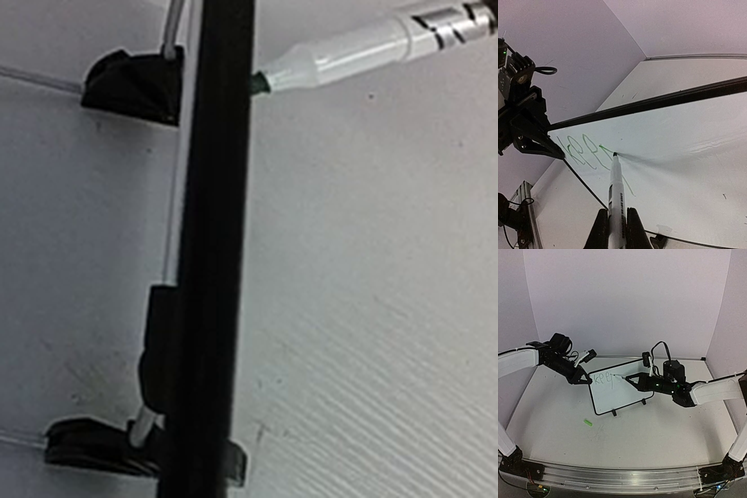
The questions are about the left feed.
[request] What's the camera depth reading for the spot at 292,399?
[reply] around 12.1 inches
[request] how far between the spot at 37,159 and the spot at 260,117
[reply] around 4.3 inches
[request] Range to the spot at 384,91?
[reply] around 15.9 inches
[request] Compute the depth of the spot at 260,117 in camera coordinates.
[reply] around 14.3 inches
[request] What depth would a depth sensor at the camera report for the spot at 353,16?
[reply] around 16.5 inches
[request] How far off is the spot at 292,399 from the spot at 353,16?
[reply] around 8.9 inches
